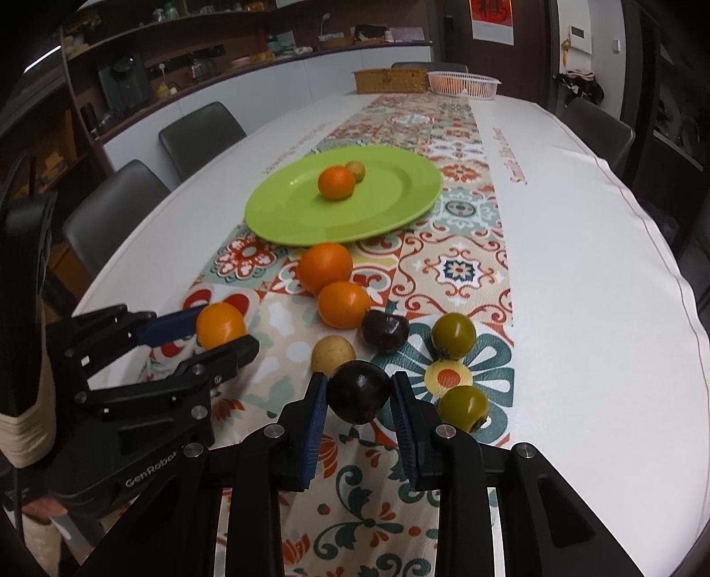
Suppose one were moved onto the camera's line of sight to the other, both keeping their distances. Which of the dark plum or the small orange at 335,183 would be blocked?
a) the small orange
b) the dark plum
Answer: a
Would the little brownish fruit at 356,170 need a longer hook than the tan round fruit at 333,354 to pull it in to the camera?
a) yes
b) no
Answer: a
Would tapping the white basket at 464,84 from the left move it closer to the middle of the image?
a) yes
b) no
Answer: b
